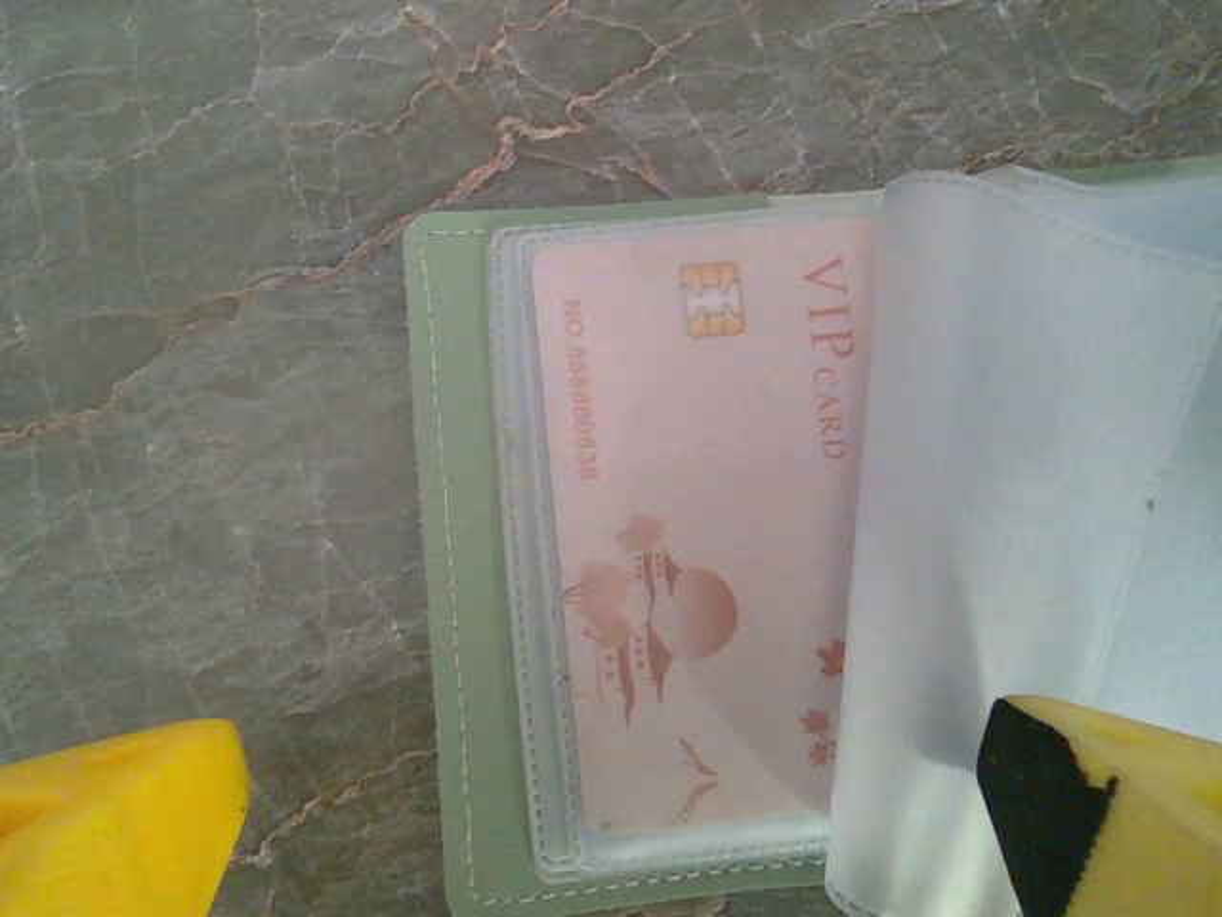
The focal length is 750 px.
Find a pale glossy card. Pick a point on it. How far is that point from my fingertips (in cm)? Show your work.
Where the fingertips would meet: pixel (611, 738), depth ≈ 9.4 cm
Pale glossy card: pixel (707, 348), depth ≈ 11.3 cm
Ahead = object depth − fingertip depth = 11.3 − 9.4 = 1.9 cm
Right of the fingertips ≈ 1.5 cm
Down from the fingertips ≈ -5.1 cm
Straight-line distance = √(ahead² + right² + down²) = √(1.9² + 1.5² + (-5.1)²) = 5.6 cm
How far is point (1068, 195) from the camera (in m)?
0.116
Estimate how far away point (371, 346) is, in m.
0.124
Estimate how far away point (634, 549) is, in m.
0.109
